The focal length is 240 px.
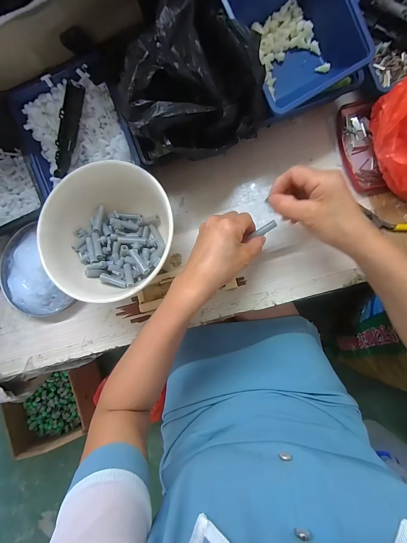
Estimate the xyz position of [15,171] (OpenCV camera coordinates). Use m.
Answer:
(-0.299, -0.160, 0.385)

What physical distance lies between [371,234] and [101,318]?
1.167 ft

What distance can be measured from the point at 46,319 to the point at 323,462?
0.41 metres

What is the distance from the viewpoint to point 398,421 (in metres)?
0.82

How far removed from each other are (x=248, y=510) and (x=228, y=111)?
38.9 cm

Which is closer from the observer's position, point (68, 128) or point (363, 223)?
point (363, 223)

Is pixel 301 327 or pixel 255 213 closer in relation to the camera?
pixel 255 213

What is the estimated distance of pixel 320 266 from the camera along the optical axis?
325mm

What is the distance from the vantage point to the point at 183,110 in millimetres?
241

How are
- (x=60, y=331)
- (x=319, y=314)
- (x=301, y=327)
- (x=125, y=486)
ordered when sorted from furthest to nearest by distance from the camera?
1. (x=319, y=314)
2. (x=301, y=327)
3. (x=60, y=331)
4. (x=125, y=486)

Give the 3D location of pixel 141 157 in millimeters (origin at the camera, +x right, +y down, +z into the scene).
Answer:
(-82, -149, 318)

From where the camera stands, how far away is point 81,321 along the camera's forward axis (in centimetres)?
37.4

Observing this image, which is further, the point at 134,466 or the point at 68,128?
the point at 68,128

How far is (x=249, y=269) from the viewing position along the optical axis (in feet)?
1.12

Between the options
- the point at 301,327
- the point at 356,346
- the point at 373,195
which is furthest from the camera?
the point at 356,346

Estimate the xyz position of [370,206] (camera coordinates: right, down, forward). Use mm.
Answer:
(223, -87, 324)

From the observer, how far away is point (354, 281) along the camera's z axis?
0.32 metres

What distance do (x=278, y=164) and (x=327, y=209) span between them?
155mm

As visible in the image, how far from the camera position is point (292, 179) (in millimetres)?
250

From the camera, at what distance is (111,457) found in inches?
9.37

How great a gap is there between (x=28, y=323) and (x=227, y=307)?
12.43 inches

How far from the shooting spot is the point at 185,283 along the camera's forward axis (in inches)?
10.12

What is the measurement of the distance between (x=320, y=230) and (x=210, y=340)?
290mm
